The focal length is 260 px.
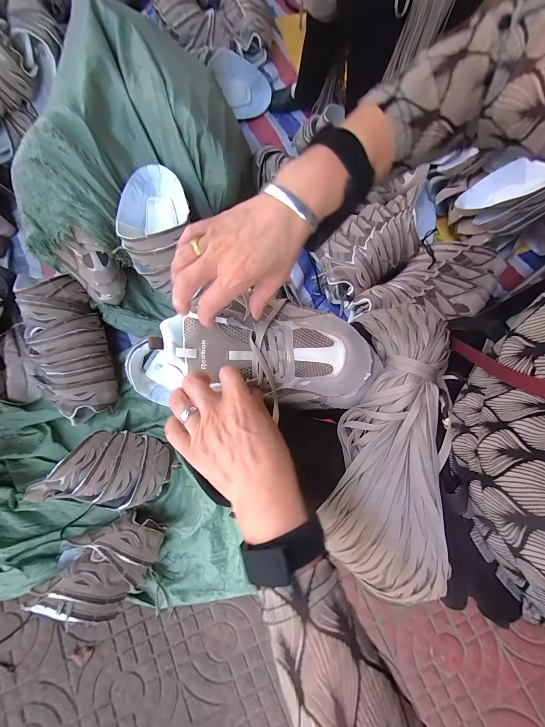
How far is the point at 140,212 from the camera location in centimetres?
67.6

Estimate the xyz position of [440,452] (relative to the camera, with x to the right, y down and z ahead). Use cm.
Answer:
(17.6, 9.4, 27.0)

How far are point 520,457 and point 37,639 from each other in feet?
3.649

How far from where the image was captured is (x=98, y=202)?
64.6 cm

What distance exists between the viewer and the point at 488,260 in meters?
0.716

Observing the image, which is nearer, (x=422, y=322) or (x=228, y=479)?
(x=228, y=479)

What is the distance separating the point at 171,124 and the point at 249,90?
0.654 m

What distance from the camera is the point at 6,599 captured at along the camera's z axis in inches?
26.44

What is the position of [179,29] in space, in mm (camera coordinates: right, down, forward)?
(-382, -1379, 1064)

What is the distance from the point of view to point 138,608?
0.677 m

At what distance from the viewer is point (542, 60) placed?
0.170 meters

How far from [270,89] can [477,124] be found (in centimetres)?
126.4

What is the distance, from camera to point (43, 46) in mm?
819

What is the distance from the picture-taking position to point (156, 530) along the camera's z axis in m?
0.646

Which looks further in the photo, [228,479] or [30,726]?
[30,726]

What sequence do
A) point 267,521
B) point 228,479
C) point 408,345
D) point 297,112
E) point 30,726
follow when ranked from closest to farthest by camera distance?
point 267,521
point 228,479
point 408,345
point 30,726
point 297,112

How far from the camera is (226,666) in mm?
647

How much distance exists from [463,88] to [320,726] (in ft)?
1.414

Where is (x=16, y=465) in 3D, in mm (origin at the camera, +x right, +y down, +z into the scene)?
(-738, 294, 743)

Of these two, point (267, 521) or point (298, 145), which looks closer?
point (267, 521)

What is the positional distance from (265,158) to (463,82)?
2.651 feet

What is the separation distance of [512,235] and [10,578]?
163.1 centimetres

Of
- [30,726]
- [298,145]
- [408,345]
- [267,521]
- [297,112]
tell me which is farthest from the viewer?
[297,112]
